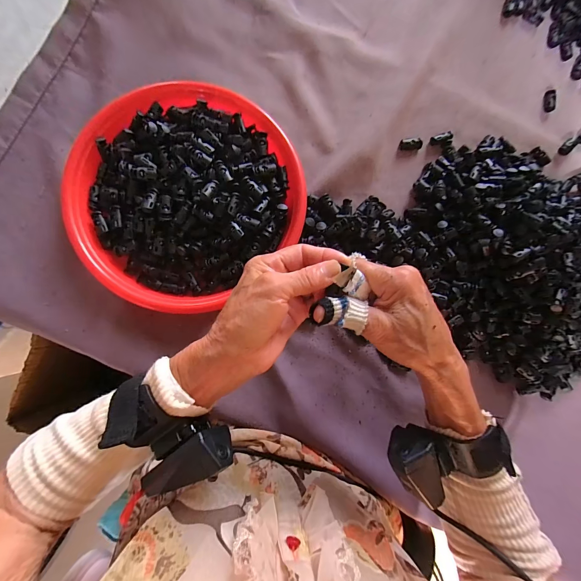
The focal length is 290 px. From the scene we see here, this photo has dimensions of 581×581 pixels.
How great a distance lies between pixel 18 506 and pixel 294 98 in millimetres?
466

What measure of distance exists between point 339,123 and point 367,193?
95 mm

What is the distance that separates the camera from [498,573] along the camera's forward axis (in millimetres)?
235

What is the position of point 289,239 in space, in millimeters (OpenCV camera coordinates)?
(-1, -59, 327)

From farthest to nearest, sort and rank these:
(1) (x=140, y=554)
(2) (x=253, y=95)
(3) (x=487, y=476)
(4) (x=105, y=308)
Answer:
(2) (x=253, y=95)
(4) (x=105, y=308)
(3) (x=487, y=476)
(1) (x=140, y=554)

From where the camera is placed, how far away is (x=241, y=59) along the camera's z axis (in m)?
0.363

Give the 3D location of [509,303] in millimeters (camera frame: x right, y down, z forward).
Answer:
(258, 15, 337)

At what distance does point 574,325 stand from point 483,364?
107 mm

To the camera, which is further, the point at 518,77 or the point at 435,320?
the point at 518,77

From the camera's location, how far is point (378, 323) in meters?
0.212

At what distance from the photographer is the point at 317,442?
1.075 feet

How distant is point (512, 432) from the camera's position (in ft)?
1.218

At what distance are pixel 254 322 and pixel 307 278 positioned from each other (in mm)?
51

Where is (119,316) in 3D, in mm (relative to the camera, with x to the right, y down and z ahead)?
(-193, 29, 323)

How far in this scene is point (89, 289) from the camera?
321 millimetres

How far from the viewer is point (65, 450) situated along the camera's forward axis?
0.206 metres

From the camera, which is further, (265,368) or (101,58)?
(101,58)

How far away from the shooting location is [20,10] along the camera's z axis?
0.349 m

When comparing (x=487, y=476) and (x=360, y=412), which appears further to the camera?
(x=360, y=412)

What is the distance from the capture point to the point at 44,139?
1.085ft

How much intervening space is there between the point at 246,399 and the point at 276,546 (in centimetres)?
14.7

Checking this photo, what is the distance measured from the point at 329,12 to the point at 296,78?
0.106m

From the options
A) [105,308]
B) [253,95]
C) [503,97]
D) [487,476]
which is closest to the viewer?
[487,476]
